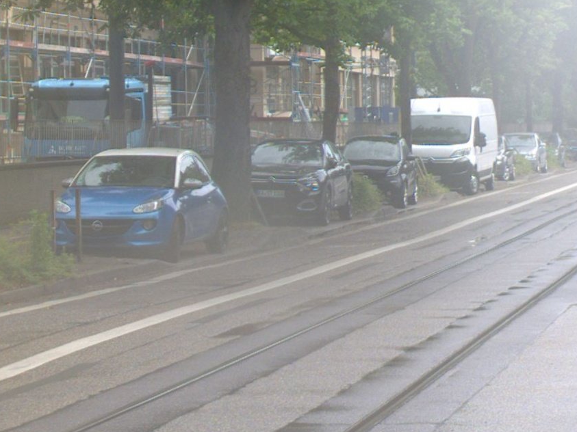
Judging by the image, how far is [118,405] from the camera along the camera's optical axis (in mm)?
13393

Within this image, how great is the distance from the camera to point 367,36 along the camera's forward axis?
154 ft

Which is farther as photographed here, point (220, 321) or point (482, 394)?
point (220, 321)

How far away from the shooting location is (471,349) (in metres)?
16.2

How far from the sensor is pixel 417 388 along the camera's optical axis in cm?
1383

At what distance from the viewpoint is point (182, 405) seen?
43.2 ft

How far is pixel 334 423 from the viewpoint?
40.7ft

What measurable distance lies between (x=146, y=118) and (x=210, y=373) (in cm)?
3447

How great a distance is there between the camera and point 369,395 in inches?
529

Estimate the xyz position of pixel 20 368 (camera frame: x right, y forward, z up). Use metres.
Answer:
(-1.85, 16.19, -1.04)

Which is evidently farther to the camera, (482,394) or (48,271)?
(48,271)

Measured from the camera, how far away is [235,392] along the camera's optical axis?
14112 mm

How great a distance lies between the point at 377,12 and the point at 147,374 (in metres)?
39.1

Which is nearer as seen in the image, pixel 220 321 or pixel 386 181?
pixel 220 321

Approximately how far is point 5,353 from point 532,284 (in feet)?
24.2

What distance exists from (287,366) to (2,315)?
21.6 feet

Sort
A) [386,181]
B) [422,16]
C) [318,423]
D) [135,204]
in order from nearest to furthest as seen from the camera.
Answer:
1. [318,423]
2. [135,204]
3. [386,181]
4. [422,16]

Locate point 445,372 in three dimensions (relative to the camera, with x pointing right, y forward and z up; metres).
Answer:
(0.98, 14.64, -0.97)

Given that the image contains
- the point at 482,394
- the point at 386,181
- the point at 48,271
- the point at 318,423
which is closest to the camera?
the point at 318,423

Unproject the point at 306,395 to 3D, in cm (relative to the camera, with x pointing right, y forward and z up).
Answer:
(11, 1364, -104)

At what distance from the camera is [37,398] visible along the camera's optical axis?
14.0 metres

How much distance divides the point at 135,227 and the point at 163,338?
39.8 ft

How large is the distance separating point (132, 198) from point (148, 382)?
15.7m
